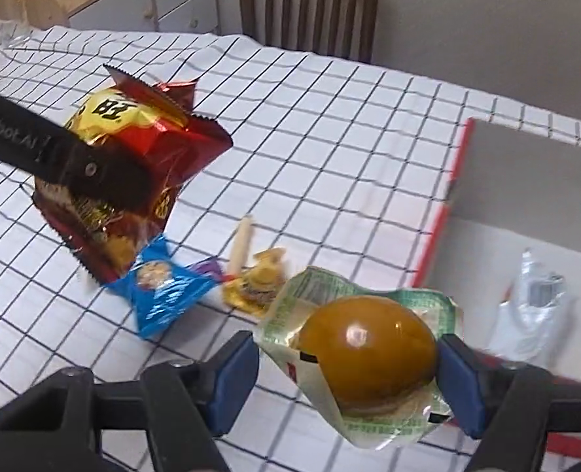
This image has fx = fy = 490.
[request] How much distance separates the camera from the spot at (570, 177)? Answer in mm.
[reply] 353
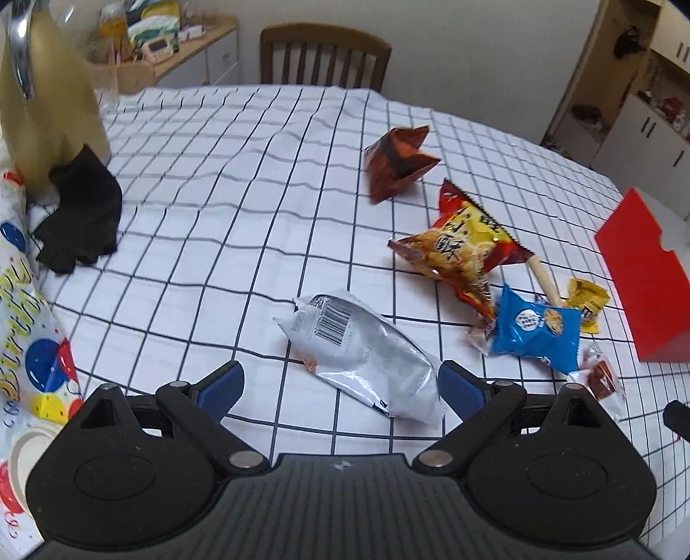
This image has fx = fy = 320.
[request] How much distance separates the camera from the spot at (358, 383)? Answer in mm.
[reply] 214
